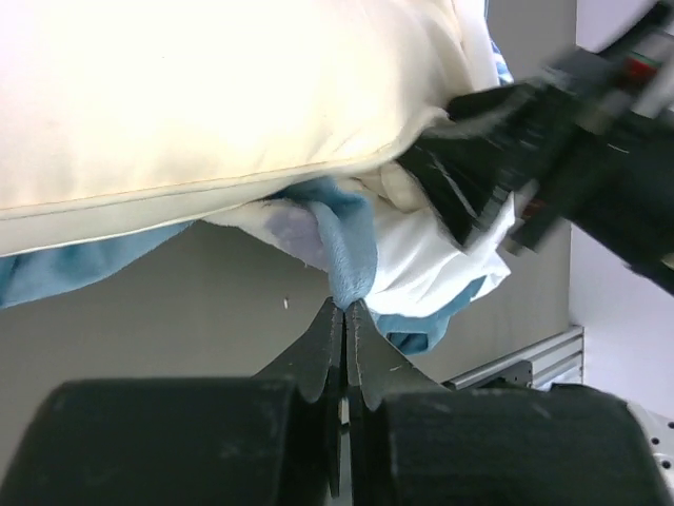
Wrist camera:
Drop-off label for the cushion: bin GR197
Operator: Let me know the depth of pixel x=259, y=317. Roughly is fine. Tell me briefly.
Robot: Approximately 12 inches.
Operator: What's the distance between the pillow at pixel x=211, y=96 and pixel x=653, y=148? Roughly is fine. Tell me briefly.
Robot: About 7 inches apart.
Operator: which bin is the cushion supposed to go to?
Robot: Bin GR197
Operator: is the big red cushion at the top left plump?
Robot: It's plump, but cream, not red.
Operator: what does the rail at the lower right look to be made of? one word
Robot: Metal
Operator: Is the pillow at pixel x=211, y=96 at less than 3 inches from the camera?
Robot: no
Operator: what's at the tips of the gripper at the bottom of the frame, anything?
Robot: The fingertips are on a fold of blue fabric.
